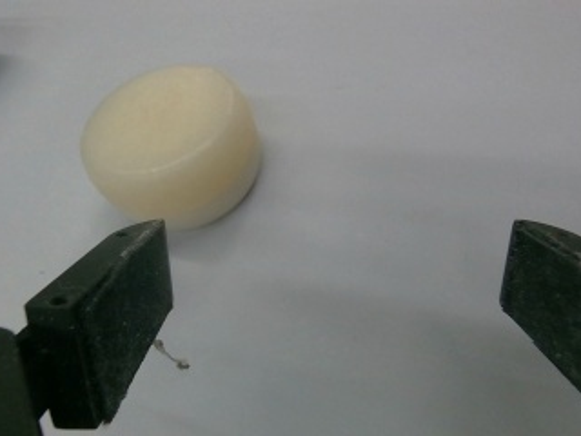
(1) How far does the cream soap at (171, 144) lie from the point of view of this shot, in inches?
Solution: approximately 5.4 inches
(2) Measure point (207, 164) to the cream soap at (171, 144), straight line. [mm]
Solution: approximately 14 millimeters
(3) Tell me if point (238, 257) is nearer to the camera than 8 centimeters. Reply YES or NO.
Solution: NO
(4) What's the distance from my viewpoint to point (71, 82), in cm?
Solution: approximately 23.4 centimeters
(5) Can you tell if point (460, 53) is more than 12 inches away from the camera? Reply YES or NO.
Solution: NO
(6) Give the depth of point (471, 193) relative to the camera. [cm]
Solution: approximately 14.0 centimeters
